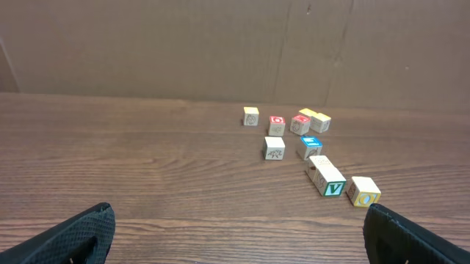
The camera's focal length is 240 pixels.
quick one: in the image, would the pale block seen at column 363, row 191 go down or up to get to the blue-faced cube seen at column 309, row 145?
up
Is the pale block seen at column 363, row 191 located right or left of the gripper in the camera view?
right
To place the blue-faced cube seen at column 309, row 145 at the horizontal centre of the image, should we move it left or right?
left
